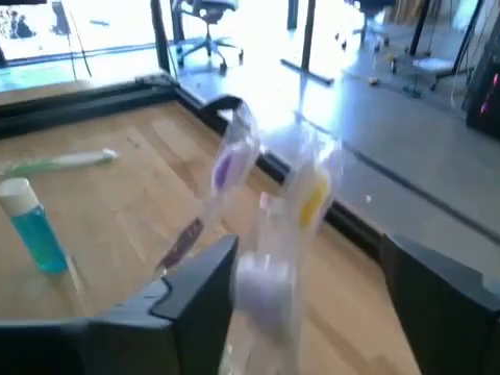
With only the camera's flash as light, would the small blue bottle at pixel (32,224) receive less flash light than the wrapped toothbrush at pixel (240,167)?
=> yes
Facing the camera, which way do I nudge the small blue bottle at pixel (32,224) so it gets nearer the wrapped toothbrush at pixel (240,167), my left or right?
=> left
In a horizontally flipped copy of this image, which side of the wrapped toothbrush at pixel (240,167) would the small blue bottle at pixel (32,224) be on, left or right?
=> right
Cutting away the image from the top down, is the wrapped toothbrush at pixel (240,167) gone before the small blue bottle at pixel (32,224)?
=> yes
